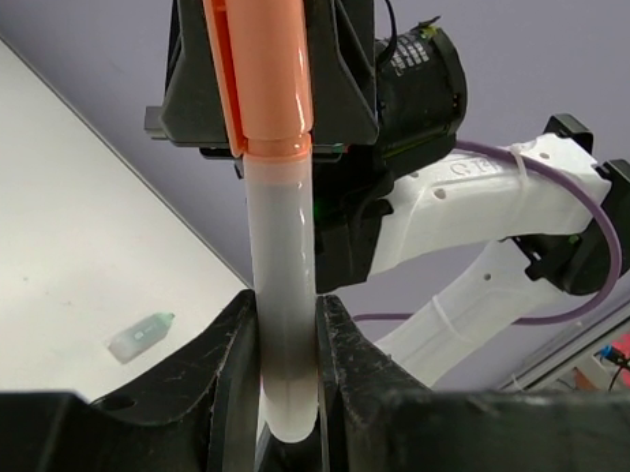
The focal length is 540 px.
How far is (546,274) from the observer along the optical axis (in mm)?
423

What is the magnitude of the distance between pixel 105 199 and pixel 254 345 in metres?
0.615

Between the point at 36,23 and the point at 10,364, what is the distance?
59.0 cm

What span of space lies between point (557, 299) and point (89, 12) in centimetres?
72.8

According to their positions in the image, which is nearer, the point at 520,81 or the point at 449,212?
the point at 449,212

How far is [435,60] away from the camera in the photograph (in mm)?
264

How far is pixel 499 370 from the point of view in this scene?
0.826m

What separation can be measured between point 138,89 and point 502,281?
1.973ft

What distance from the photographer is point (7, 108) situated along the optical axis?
0.633 m

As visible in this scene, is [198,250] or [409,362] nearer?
[409,362]

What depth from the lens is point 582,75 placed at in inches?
27.31

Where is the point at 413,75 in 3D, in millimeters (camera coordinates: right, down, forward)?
(48, -78, 262)

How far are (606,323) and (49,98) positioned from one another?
0.838 m

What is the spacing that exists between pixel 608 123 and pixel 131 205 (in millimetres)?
638

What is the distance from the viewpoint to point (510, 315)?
1.486 ft

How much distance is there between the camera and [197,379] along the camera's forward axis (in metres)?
0.085

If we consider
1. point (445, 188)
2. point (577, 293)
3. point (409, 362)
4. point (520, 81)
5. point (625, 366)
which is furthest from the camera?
point (625, 366)

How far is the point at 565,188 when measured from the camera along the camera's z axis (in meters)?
0.362

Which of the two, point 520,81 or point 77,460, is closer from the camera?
point 77,460

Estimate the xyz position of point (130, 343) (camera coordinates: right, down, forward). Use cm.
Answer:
(-17.9, 10.4, 51.1)

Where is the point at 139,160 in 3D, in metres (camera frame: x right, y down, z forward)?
(-0.271, -0.117, 0.822)

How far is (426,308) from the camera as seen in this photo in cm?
48.5

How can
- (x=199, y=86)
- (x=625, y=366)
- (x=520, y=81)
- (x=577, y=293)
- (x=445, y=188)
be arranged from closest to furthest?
(x=199, y=86), (x=445, y=188), (x=577, y=293), (x=520, y=81), (x=625, y=366)
